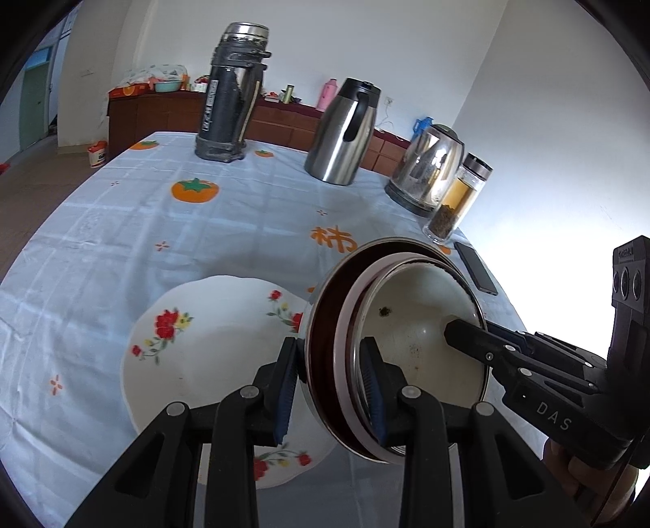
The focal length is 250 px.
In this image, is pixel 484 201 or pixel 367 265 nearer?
pixel 367 265

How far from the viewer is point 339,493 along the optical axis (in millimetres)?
149

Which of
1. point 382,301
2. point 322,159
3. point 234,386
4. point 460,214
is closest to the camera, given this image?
point 382,301

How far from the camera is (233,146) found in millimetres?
461

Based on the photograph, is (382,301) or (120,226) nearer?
(382,301)

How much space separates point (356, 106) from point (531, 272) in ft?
5.237

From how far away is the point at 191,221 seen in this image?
0.315 metres

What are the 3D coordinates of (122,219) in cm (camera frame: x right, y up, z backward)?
(-30.3, 8.9, -26.9)

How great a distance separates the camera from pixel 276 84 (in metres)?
1.831

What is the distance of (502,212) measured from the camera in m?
1.563

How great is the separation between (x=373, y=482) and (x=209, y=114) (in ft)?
2.126

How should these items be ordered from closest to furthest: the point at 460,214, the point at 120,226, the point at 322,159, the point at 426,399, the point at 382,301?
1. the point at 426,399
2. the point at 382,301
3. the point at 120,226
4. the point at 460,214
5. the point at 322,159

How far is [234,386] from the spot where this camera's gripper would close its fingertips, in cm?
11.0

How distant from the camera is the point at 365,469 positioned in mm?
171

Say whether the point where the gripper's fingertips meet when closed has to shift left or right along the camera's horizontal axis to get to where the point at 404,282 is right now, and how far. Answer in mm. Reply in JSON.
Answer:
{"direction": "right", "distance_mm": 46}

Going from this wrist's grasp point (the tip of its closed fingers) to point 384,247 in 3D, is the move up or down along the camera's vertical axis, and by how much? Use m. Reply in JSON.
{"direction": "up", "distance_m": 0.052}

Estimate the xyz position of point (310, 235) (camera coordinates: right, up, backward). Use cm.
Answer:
(-2.7, 6.9, -38.1)

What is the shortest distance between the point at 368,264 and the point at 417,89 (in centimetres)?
280.0

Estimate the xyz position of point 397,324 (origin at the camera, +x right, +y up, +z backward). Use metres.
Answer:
(0.046, -0.029, -0.157)

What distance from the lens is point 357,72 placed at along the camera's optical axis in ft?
5.871

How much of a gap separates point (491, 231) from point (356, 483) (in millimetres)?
2065

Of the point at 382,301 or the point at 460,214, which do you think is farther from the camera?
the point at 460,214

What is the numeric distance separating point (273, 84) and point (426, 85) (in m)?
1.560

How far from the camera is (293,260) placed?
327 millimetres

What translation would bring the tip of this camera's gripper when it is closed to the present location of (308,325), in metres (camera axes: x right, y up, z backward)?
(-0.008, 0.016, 0.028)

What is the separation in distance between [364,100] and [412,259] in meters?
0.433

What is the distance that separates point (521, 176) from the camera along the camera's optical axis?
4.446 ft
